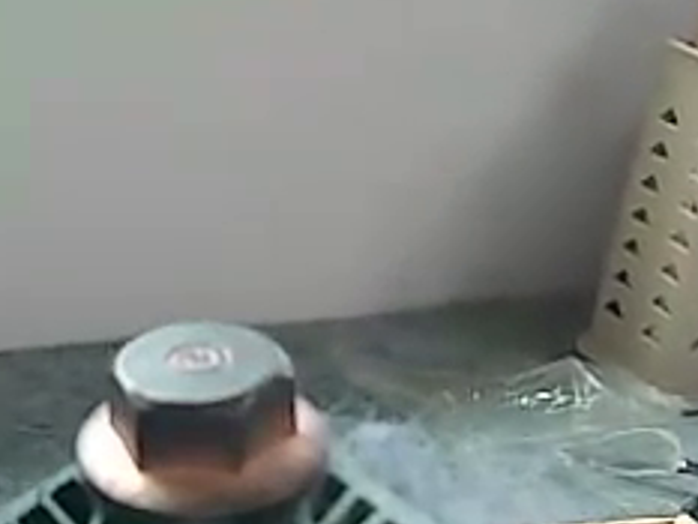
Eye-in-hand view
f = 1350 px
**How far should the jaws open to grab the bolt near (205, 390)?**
1.6 cm

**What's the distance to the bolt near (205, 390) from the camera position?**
11.5 cm

